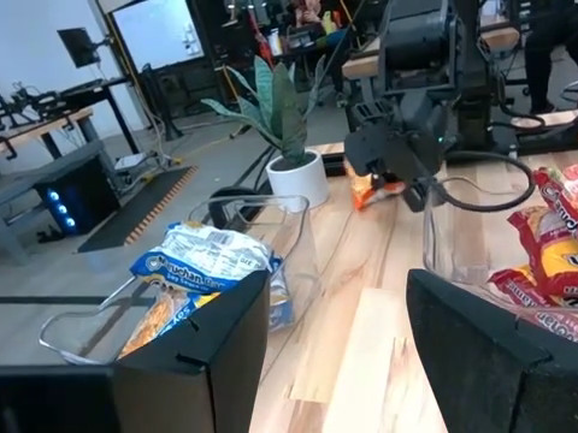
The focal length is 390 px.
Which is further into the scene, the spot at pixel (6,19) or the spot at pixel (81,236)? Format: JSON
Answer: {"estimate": "spot at pixel (6,19)"}
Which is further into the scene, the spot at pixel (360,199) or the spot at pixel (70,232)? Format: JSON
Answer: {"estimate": "spot at pixel (70,232)"}
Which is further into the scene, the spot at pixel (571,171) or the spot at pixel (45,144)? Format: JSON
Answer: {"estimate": "spot at pixel (45,144)"}
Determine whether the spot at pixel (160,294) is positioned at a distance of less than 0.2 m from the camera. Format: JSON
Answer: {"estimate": false}
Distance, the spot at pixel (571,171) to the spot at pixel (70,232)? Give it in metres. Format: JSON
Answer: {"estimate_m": 3.47}
